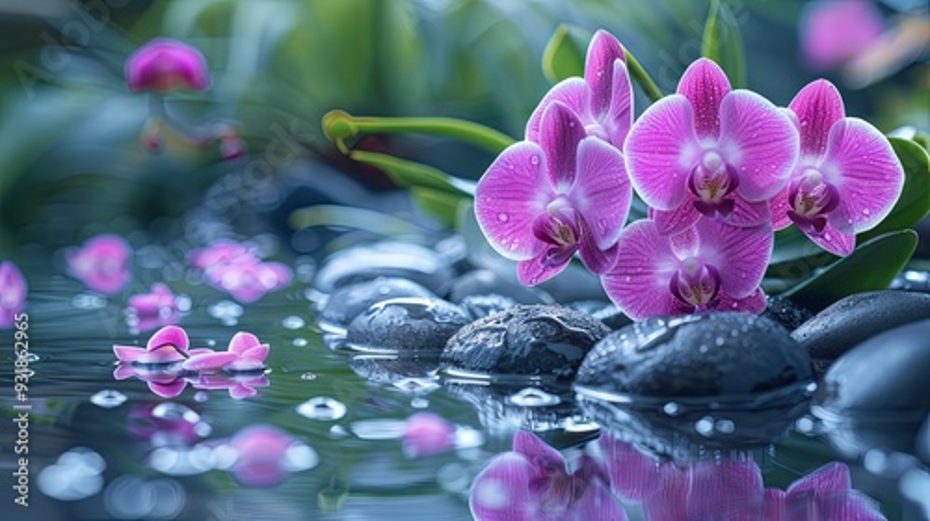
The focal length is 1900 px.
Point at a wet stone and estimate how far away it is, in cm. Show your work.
Location: (696, 358)
Endpoints: (583, 363), (806, 354)
Size in the image = √((806 - 583)² + (363 - 354)²) = 223 px
Physical size ≈ 9.3 cm
Depth = focal length · physical size / size in the image = 1900 · 9.3 / 223 = 79.2 cm
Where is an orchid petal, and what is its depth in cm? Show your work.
Location: (514, 200)
Endpoints: (506, 257), (521, 142)
Size in the image = √((521 - 506)² + (257 - 142)²) = 116 px
Physical size ≈ 5.1 cm
Depth = focal length · physical size / size in the image = 1900 · 5.1 / 116 = 83.5 cm
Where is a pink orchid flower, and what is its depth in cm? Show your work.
Location: (555, 200)
Endpoints: (519, 280), (584, 131)
Size in the image = √((584 - 519)² + (280 - 131)²) = 163 px
Physical size ≈ 7.1 cm
Depth = focal length · physical size / size in the image = 1900 · 7.1 / 163 = 82.8 cm
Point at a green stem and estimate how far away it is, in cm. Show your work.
Location: (421, 125)
Endpoints: (324, 123), (514, 140)
Size in the image = √((514 - 324)² + (140 - 123)²) = 191 px
Physical size ≈ 10.1 cm
Depth = focal length · physical size / size in the image = 1900 · 10.1 / 191 = 100.5 cm
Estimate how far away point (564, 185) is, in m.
0.824
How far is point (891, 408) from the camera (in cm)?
76.5
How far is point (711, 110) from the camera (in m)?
0.812
